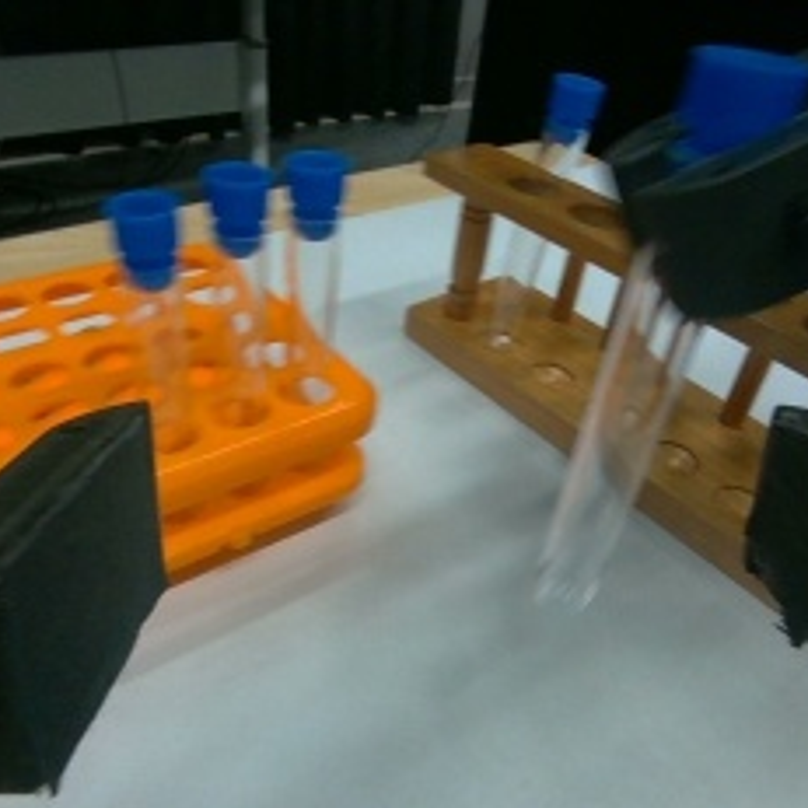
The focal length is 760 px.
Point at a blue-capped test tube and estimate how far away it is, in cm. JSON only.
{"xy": [145, 208], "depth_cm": 17.4}
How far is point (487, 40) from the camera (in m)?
1.462
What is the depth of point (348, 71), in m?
2.375
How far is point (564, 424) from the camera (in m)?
0.292
